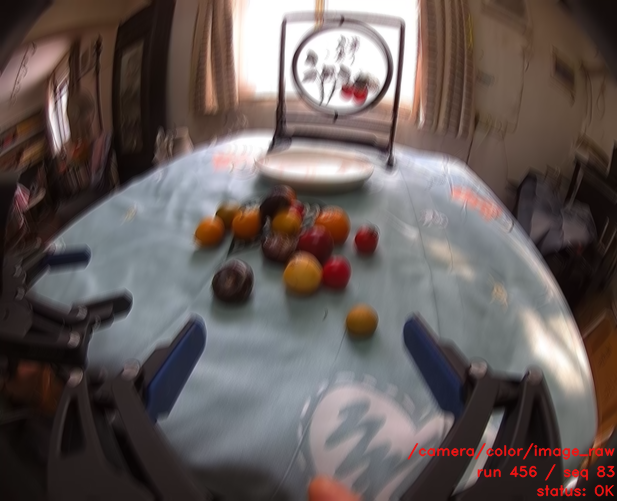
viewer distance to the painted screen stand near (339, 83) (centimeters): 54.6
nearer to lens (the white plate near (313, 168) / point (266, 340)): point (266, 340)
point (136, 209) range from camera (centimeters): 36.7
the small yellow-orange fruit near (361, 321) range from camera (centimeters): 18.5
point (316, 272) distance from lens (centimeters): 22.2
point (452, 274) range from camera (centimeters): 24.6
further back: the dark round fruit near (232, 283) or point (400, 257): point (400, 257)
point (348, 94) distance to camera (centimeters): 55.7
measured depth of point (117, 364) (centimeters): 13.6
